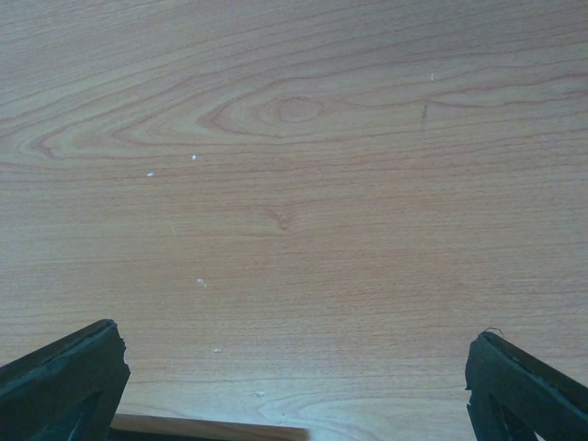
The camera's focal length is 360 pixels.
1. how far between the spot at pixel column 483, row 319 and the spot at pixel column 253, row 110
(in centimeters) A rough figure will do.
About 19cm.
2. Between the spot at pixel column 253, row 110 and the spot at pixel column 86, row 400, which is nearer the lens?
The spot at pixel column 86, row 400 is the nearer one.
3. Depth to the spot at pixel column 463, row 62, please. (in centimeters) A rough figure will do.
Maybe 21cm.
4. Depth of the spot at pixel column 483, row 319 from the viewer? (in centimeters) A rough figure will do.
I'd say 20cm.
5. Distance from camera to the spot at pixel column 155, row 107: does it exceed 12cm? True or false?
True
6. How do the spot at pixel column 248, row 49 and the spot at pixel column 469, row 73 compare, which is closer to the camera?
The spot at pixel column 469, row 73 is nearer the lens.
